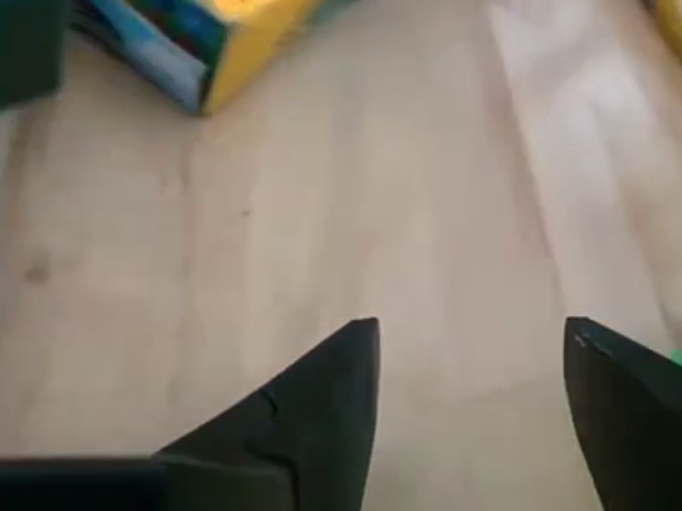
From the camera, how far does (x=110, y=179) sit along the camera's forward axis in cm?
12.4

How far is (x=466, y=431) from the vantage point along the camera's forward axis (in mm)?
129

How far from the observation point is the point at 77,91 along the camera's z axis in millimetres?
131

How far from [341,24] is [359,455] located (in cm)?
13.9

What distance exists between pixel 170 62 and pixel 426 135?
0.253 feet

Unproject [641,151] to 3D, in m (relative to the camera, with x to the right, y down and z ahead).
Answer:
(0.129, -0.045, 0.237)

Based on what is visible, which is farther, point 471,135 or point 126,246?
point 471,135

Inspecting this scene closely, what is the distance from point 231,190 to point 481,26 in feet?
0.468

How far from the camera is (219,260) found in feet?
0.409

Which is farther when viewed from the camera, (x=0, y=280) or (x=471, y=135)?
(x=471, y=135)

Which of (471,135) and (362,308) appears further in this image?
(471,135)

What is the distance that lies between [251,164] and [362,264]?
1.37 inches

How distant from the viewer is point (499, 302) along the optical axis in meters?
0.153

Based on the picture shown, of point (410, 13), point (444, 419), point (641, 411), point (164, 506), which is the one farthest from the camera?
point (410, 13)

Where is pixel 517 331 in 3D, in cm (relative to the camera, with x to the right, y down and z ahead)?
(4.7, 2.0, 15.1)

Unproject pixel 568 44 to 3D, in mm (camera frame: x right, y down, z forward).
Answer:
(104, -97, 256)

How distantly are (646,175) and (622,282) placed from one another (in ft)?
0.230

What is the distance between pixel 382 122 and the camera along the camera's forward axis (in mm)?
169

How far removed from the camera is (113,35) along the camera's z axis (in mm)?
132

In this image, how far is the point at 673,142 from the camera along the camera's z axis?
25.6 centimetres

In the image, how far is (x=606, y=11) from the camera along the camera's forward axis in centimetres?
30.1

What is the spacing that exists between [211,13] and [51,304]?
0.062 metres

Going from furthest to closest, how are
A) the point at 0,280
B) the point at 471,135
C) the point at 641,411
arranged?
the point at 471,135
the point at 0,280
the point at 641,411
